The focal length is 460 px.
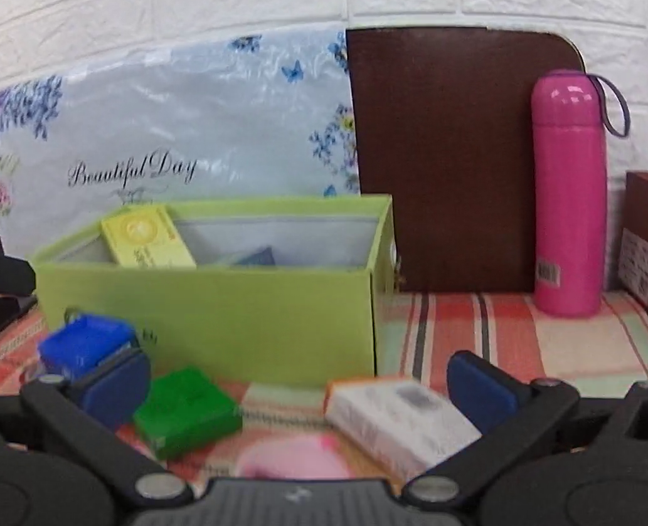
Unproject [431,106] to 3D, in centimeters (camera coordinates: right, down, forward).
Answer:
(9.5, -13.4, 38.2)

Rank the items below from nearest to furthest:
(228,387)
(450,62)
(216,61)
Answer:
(228,387) < (450,62) < (216,61)

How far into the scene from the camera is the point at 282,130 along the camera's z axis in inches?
16.23

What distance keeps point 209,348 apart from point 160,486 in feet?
0.866

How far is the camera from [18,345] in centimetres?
37.2

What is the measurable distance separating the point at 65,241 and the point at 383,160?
11.63 inches

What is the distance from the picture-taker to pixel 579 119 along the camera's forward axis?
1.011 ft

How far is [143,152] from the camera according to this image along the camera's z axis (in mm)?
445

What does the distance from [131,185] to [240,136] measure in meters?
0.139

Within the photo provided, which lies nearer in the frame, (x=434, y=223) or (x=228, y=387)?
(x=228, y=387)

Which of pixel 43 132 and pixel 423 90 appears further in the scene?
pixel 43 132

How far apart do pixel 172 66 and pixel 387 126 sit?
0.216m

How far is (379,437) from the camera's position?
22.1 cm

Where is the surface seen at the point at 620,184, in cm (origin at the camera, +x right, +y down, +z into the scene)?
(29.4, -7.3, 38.9)

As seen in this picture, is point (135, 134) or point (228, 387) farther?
point (135, 134)

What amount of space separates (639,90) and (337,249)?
0.339 metres

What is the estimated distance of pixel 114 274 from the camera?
0.304 meters

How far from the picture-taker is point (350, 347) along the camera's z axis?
0.290 meters

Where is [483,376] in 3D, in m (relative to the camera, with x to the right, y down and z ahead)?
(0.039, 0.028, 0.108)

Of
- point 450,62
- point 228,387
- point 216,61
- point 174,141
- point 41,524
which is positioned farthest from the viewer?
point 174,141

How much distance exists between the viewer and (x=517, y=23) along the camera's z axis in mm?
358

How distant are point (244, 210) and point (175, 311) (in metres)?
0.160

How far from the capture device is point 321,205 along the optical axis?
42.1 cm
